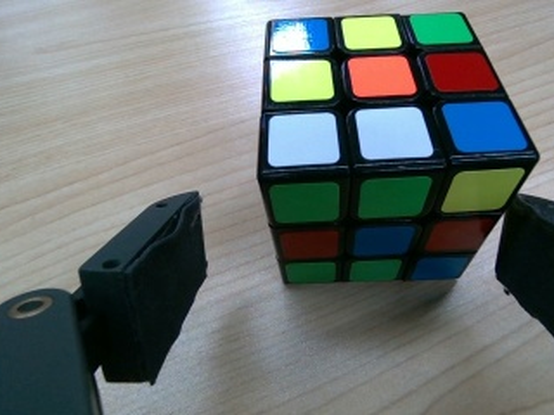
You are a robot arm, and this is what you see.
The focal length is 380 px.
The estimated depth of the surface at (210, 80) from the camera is 18.5 centimetres.
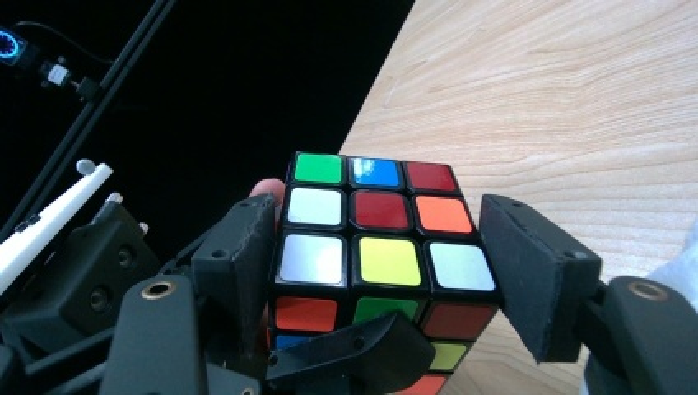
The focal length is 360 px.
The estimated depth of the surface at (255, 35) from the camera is 102.2 centimetres.
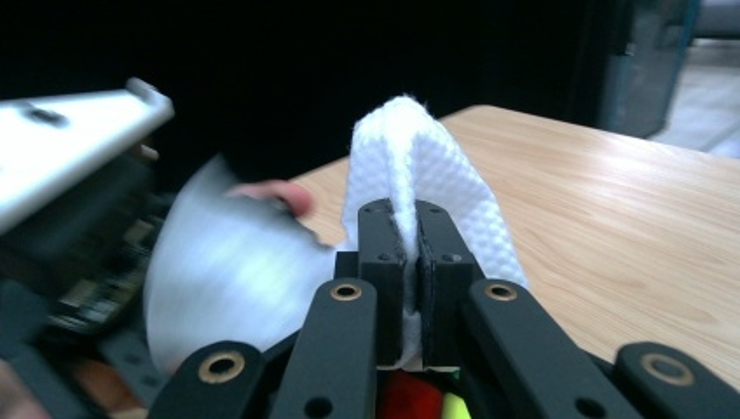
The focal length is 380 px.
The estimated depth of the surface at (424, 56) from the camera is 129.5 centimetres.
